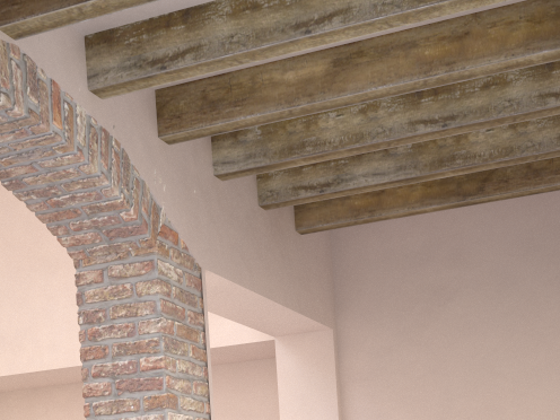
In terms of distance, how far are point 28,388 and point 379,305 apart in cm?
311

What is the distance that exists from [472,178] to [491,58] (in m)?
1.65

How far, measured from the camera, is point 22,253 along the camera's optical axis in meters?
7.43

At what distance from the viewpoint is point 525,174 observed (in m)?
5.59

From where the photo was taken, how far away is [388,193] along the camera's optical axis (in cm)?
584

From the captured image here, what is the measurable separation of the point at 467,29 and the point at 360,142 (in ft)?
2.64

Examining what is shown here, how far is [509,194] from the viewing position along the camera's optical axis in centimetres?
562

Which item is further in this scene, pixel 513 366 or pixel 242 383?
pixel 242 383

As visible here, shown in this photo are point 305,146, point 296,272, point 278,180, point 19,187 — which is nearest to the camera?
point 19,187

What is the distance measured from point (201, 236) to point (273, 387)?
269 centimetres

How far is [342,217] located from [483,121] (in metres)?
1.44

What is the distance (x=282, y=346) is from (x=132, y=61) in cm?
283

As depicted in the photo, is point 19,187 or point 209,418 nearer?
point 19,187

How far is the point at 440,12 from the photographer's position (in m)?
3.70

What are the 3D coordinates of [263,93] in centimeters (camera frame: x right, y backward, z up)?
(-6, -441, 44)

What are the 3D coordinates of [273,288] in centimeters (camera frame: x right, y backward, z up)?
(-3, -552, -40)

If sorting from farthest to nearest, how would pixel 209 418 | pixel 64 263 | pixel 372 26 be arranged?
pixel 64 263, pixel 209 418, pixel 372 26

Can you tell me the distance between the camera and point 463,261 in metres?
6.25

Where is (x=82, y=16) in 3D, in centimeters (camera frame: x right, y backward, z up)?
(-62, -356, 57)

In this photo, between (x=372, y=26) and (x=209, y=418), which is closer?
(x=372, y=26)

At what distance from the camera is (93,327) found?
4.37 meters

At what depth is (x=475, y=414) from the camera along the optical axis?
5.98m

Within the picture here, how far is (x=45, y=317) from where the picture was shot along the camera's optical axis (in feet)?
23.8
